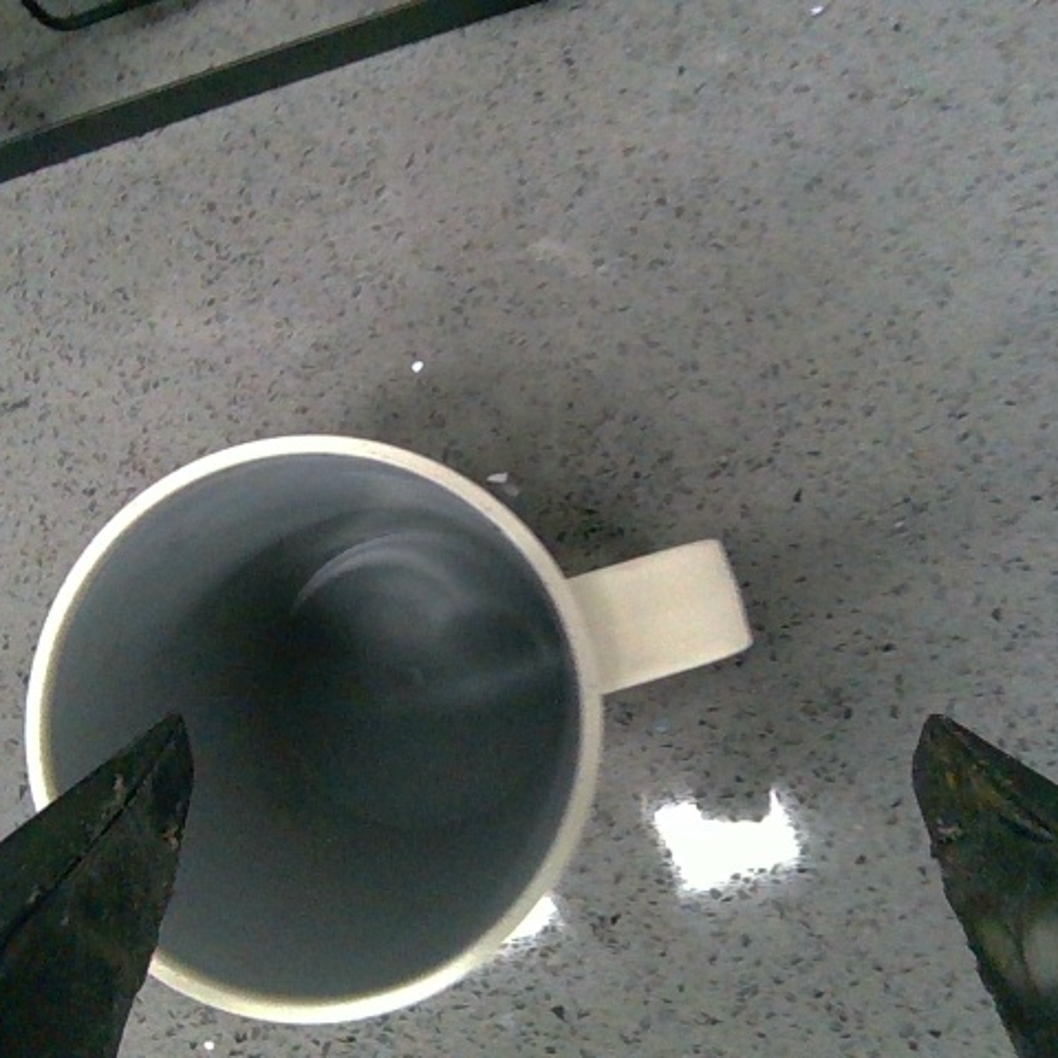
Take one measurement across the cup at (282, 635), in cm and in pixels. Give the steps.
Real span ≈ 8.1 cm
Edges: (126, 509), (563, 862)
Span in pixels = √((563 - 126)² + (862 - 509)²) = 562 px
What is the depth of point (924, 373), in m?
0.21
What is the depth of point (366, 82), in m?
0.23
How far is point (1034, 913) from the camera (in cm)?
8.1
